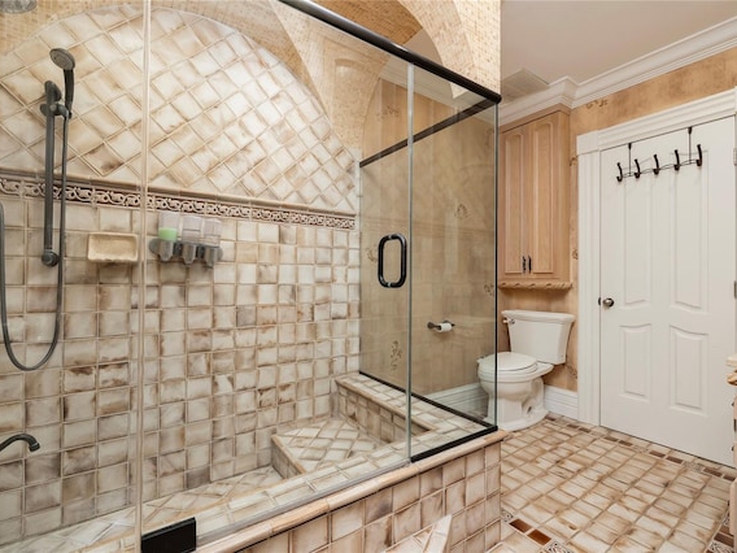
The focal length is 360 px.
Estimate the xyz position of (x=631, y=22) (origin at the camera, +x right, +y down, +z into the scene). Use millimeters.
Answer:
(1473, -1419, 1962)

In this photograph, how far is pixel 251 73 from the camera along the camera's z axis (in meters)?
1.86

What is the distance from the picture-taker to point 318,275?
2105 millimetres

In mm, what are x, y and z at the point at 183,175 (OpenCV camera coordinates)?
(-845, -462, 1683)

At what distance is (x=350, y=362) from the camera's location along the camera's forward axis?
2.20m

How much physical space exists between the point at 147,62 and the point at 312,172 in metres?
1.03

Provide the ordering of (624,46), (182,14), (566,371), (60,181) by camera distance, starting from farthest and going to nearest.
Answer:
(566,371), (624,46), (182,14), (60,181)

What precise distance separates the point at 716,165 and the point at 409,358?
2109 mm

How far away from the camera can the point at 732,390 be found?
1.93 meters

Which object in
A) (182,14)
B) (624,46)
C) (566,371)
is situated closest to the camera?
(182,14)

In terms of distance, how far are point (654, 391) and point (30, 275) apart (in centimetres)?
325

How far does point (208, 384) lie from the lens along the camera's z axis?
1.74 m

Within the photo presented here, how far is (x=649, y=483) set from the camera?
5.80ft

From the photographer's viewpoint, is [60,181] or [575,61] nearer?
[60,181]

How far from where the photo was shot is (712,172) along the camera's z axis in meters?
2.01

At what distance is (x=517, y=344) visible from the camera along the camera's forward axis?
2.80 m

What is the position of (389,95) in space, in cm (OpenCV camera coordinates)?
(11, -89, 177)

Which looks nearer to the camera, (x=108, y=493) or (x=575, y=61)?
(x=108, y=493)

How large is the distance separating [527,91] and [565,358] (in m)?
2.02

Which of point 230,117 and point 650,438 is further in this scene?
point 650,438

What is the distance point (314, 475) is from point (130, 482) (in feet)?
2.98

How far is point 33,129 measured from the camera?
52.3 inches

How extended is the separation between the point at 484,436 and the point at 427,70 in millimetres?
1471
